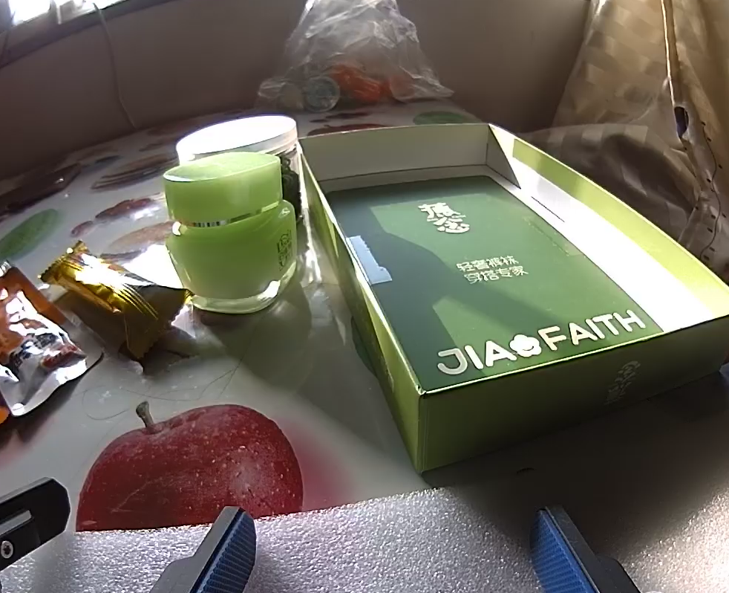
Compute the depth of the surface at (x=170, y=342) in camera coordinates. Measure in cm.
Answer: around 19.1 centimetres
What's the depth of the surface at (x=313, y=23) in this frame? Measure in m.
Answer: around 0.485 metres
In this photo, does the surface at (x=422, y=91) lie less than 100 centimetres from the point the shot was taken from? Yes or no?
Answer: yes
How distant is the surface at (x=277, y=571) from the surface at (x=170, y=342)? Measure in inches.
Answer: around 4.7 inches
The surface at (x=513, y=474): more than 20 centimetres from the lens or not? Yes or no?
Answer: no
